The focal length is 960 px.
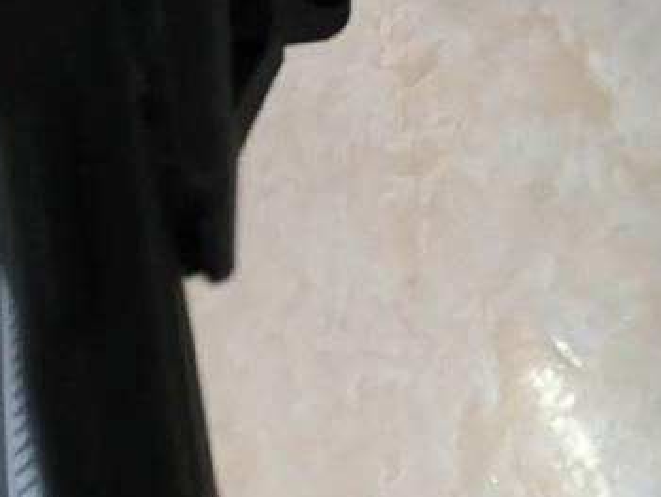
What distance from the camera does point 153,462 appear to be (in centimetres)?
7.2

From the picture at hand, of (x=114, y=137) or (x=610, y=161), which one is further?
(x=610, y=161)

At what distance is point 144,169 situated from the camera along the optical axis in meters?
0.07

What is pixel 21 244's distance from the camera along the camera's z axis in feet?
0.22

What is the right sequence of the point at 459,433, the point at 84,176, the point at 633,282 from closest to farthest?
the point at 84,176
the point at 633,282
the point at 459,433

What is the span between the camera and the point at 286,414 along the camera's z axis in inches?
12.66

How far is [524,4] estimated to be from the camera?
30.4 cm

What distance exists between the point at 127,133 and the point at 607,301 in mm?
200

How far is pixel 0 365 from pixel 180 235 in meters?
0.42

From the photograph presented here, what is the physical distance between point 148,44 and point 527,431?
0.19m

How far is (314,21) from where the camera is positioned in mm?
167

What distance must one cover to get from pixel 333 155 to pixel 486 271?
0.296 feet

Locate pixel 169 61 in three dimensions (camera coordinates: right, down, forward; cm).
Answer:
(-1.5, -1.8, 9.0)

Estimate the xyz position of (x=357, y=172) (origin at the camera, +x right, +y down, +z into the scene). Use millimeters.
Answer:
(10, -26, 336)

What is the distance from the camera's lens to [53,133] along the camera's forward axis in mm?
68

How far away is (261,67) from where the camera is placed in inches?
5.68

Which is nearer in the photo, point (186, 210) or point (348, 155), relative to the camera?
point (186, 210)
